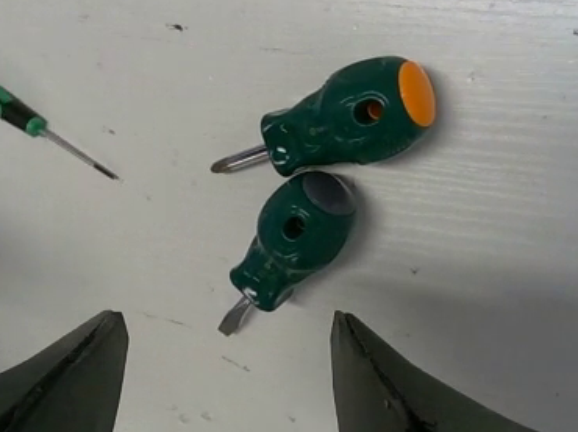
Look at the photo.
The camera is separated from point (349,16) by 9 inches.
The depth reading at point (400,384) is 4 inches.
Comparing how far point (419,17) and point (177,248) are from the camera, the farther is point (177,248).
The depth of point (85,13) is 11 inches.
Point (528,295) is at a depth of 9 inches.
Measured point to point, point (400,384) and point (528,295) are 6 inches apart.
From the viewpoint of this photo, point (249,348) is 11 inches away.
